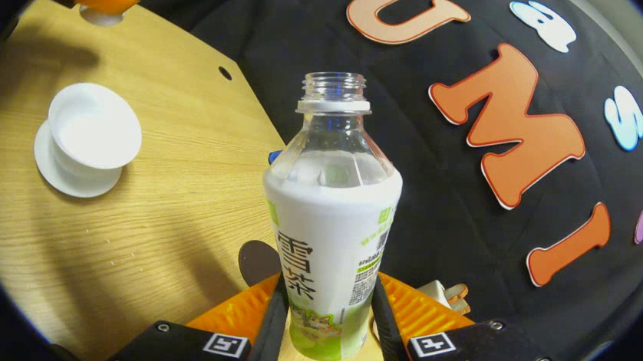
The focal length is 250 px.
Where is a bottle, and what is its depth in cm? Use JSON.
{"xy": [334, 181], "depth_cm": 7.6}
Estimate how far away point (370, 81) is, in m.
0.55
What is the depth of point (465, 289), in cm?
38.8
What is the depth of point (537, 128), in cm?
40.6
